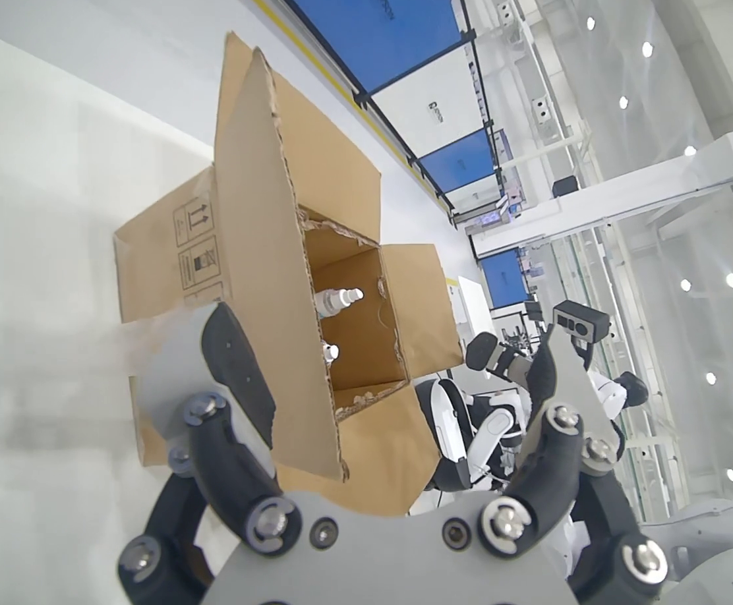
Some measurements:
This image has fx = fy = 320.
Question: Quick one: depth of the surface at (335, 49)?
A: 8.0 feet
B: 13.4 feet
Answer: A

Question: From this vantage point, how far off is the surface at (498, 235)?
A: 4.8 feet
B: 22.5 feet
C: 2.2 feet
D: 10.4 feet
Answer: B

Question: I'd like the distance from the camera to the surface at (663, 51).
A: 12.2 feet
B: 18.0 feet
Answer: B

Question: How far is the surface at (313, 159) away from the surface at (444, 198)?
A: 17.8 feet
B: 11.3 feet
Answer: A

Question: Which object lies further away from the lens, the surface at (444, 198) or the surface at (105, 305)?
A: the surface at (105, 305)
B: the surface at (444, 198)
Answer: B

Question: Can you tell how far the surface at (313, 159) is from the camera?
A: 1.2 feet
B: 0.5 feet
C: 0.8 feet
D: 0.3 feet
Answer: A

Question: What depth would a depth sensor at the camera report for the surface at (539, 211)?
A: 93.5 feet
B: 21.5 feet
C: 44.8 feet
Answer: B

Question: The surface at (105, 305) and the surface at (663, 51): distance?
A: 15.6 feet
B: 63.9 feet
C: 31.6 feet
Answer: C

